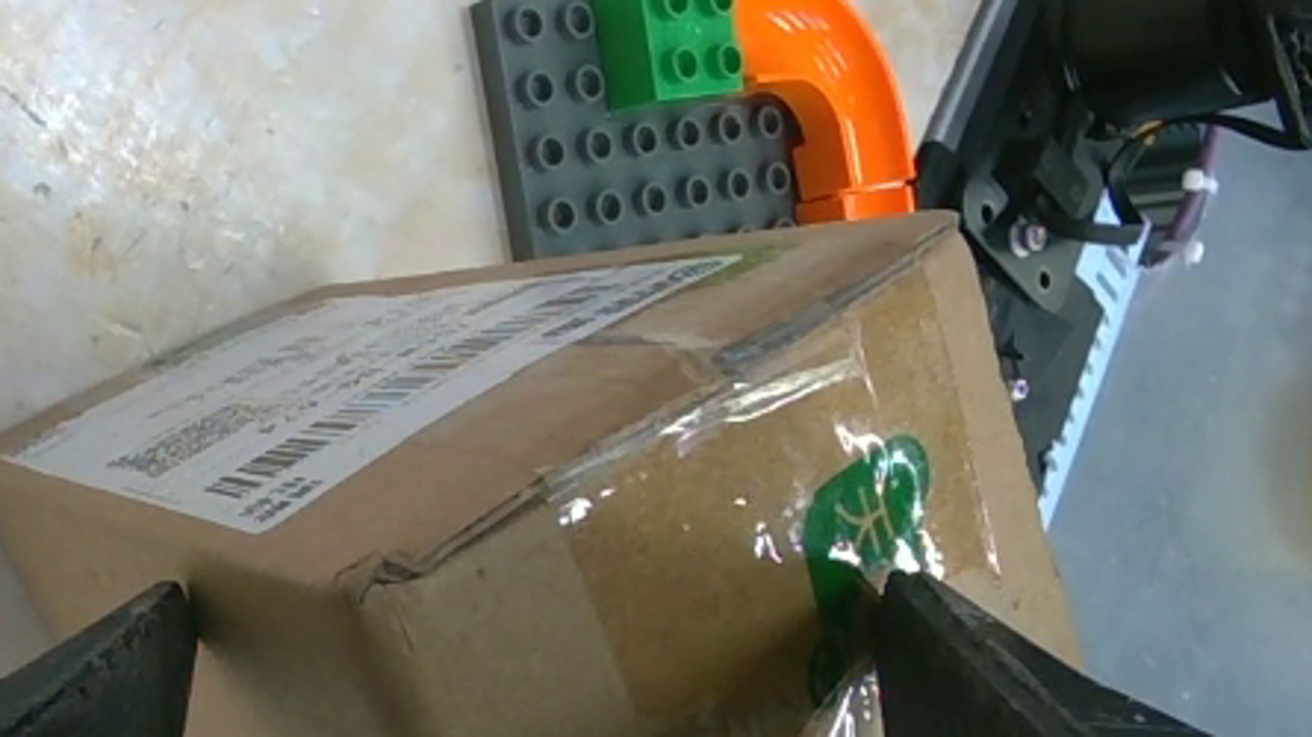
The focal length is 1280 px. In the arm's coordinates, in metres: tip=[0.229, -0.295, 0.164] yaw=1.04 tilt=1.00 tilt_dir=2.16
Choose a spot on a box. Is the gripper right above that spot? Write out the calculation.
Box: at (514, 493)
Spot straight below the gripper: (540, 607)
Error right in the image ≈ -0.019 m
Error up in the image ≈ 0.014 m
Image right, in the arm's axes = (cos(yaw), sin(yaw)) = (cos(1.04), sin(1.04)) = (0.506, 0.862)
Image up, in the arm's axes = (-sin(yaw), cos(yaw)) = (-0.862, 0.506)
Move = error right × image right + error up × image up = -0.019 × (0.506, 0.862) + 0.014 × (-0.862, 0.506) = (-0.022, -0.009) m
Target = tip + move = (0.229, -0.295) + (-0.022, -0.009) = (0.207, -0.304) m
Length of the move = √((-0.022)² + (-0.009)²) = 0.024 m
Lined up (within 0.02 m)? 0.024 ≥ 0.02, so no
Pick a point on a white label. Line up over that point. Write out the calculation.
White label: at (367, 399)
Spot straight below the gripper: (540, 607)
Error right in the image ≈ -0.008 m
Error up in the image ≈ 0.024 m
Image right, in the arm's axes = (cos(yaw), sin(yaw)) = (cos(1.04), sin(1.04)) = (0.506, 0.862)
Image up, in the arm's axes = (-sin(yaw), cos(yaw)) = (-0.862, 0.506)
Move = error right × image right + error up × image up = -0.008 × (0.506, 0.862) + 0.024 × (-0.862, 0.506) = (-0.025, 0.005) m
Target = tip + move = (0.229, -0.295) + (-0.025, 0.005) = (0.204, -0.290) m
Length of the move = √((-0.025)² + 0.005²) = 0.025 m
Lined up to begin with (within 0.02 m)? 0.025 ≥ 0.02, so no
